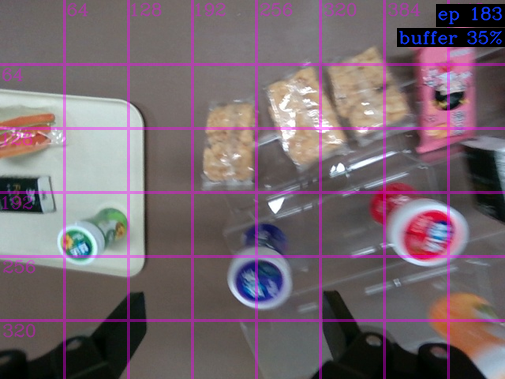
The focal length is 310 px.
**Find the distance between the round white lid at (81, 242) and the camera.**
about 39.1cm

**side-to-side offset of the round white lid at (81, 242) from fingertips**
21.8cm left

